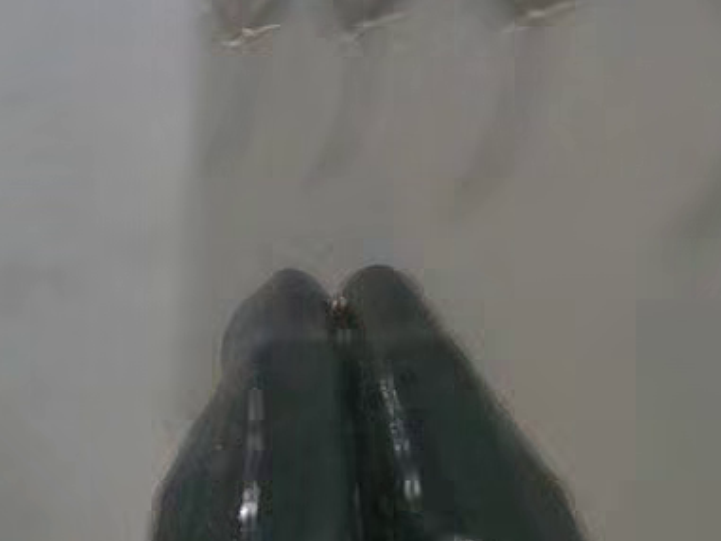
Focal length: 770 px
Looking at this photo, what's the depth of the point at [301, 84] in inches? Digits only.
10.0
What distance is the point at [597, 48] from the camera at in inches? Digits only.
7.2
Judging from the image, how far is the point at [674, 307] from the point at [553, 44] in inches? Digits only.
2.7
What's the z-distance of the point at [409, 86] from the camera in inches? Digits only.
8.7
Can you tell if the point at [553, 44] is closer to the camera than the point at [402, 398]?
No.
